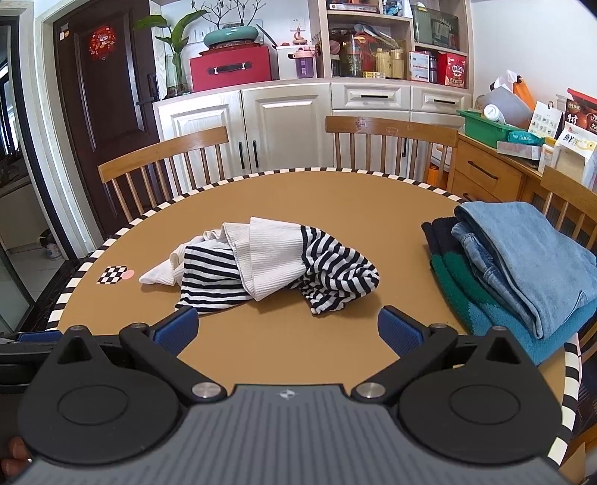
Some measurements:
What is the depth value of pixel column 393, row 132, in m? Roughly 0.835 m
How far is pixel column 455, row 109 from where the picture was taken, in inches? Roughly 47.3 in
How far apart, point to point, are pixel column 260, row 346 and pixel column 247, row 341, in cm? Roughly 1.8 cm
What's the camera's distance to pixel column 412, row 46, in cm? Roughly 105.3 cm
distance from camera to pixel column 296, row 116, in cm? Roughly 123.0 cm
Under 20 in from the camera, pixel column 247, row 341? Yep
